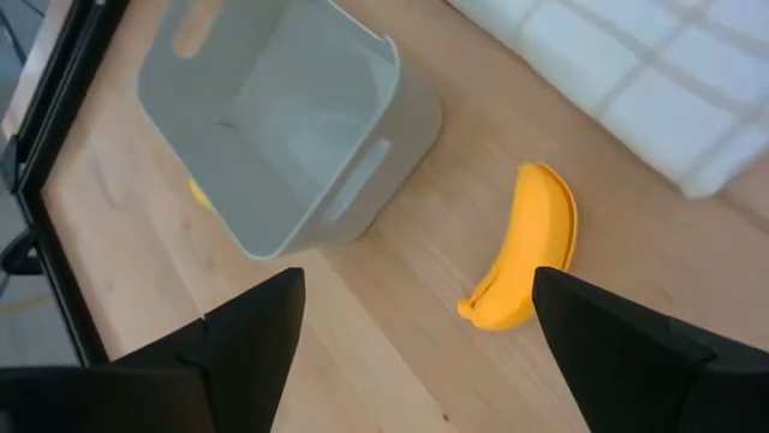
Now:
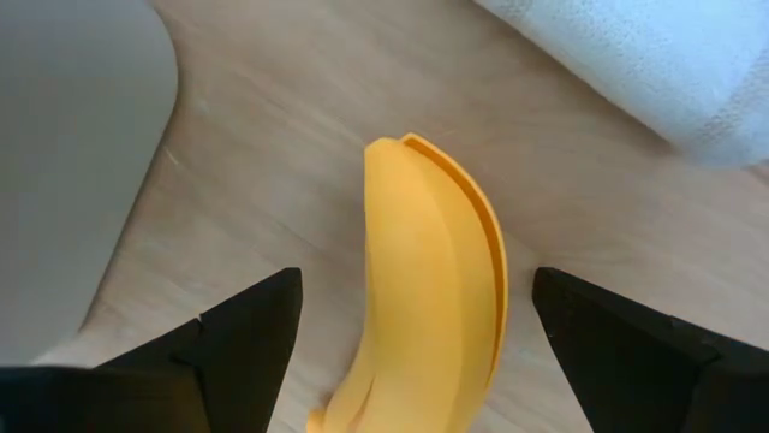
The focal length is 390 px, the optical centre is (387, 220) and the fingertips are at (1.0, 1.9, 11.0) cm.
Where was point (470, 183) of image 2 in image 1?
[568, 191]
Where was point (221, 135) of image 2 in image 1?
[453, 156]
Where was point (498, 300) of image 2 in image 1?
[568, 244]
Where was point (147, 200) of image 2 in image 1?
[410, 181]
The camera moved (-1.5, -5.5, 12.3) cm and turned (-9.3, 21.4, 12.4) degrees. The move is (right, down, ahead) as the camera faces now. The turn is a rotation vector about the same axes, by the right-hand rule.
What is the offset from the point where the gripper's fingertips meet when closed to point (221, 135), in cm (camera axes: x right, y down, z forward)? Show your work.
Same point in image 1: (453, 156)
Lens distortion: small
Corrected for the turn = (453, 156) rotated by (9.3, -21.4, -12.4) degrees = (282, 90)
Parallax in x = 282 - 221 = 61 px
Pixels from centre = 282 - 387 = -105 px
Depth = (focal length * move right - pixels from centre * move ahead) / parallax = (390 * (-1.5) - (-105) * 12.3) / 61 = (-585 - (-1291.5)) / 61 = 706.5 / 61 = 11.6 cm
Right of the camera = (x - centre x) * depth / focal length = (221 - 387) * 11.6 / 390 = -4.9 cm
Down from the camera = (y - centre y) * depth / focal length = (135 - 220) * 11.6 / 390 = -2.5 cm
Offset = (right, down, depth) - fingertips = (-4.9, -2.5, 11.6) - (1.0, 1.9, 11.0) = (-5.9, -4.4, 0.6) cm
Between the fingers? no
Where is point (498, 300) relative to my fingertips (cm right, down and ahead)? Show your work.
Same point in image 1: (568, 244)
Lens distortion: small
Corrected for the turn = (568, 244) rotated by (9.3, -21.4, -12.4) degrees = (407, 160)
Parallax in y = 160 - 300 = -140 px
Pixels from centre = 160 - 220 = -60 px
Depth = (focal length * move down - pixels from centre * move ahead) / parallax = (390 * (-5.5) - (-60) * 12.3) / (-140) = (-2145 - (-738)) / (-140) = -1407 / (-140) = 10.1 cm
Right of the camera = (x - centre x) * depth / focal length = (498 - 387) * 10.1 / 390 = 2.9 cm
Down from the camera = (y - centre y) * depth / focal length = (300 - 220) * 10.1 / 390 = 2.1 cm
Offset = (right, down, depth) - fingertips = (2.9, 2.1, 10.1) - (1.0, 1.9, 11.0) = (1.9, 0.2, -0.9) cm
Between the fingers? yes
